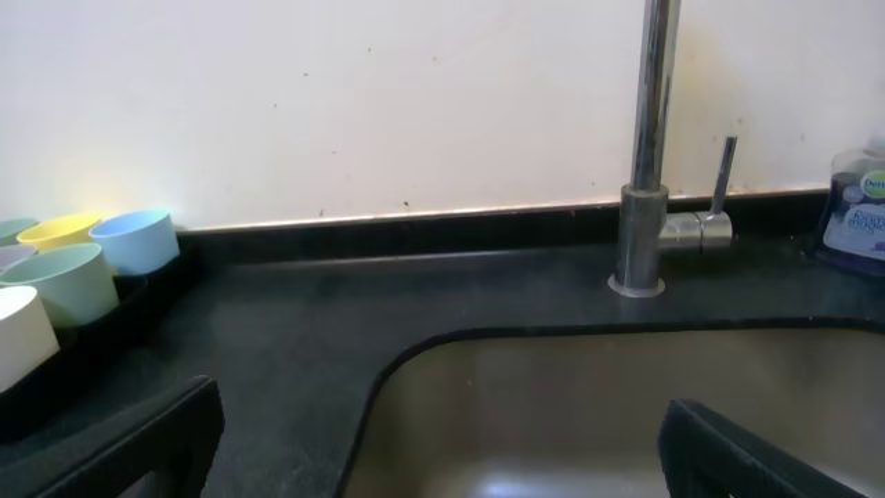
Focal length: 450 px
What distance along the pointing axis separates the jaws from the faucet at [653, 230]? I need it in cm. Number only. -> 27.6
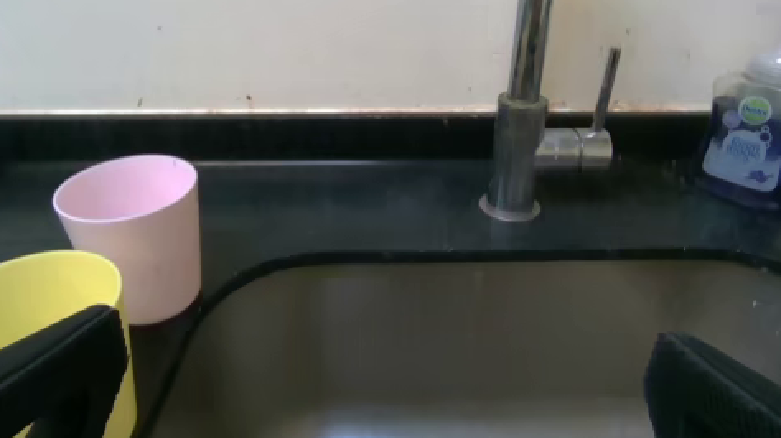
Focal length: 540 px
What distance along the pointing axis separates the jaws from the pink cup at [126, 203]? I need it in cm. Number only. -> 20.3
